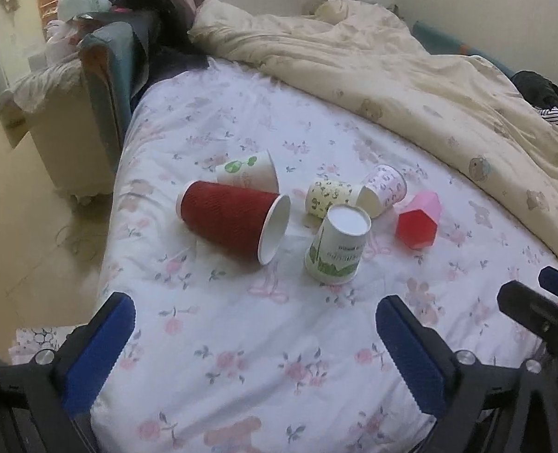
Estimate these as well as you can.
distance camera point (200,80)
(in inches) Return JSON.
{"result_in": 26.8}
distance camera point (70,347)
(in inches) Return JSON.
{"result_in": 2.5}
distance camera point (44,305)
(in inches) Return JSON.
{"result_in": 26.2}
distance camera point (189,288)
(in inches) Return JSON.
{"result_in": 12.1}
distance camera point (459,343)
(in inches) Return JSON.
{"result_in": 11.1}
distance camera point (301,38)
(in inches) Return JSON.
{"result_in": 32.0}
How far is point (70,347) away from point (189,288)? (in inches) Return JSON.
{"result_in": 9.7}
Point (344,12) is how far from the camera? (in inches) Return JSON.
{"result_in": 42.7}
